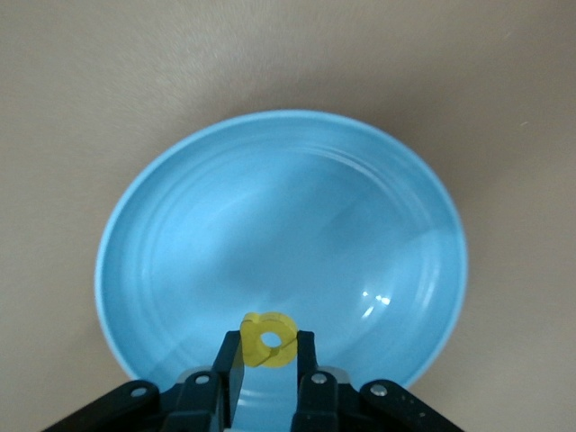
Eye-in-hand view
Of the spot at pixel (486, 295) and the spot at pixel (427, 160), which is a longer way from the camera?
Answer: The spot at pixel (486, 295)
How far is the spot at pixel (427, 160) away from the spot at pixel (276, 226) in cm?
Answer: Approx. 9.2 cm
Estimate how far from the lens the spot at pixel (276, 226) is. Measure in cm.
Answer: Approx. 19.2 cm
In three-dimensional space, how far apart are the spot at pixel (119, 229) and the spot at pixel (52, 190) in cm?
Answer: Approx. 4.8 cm
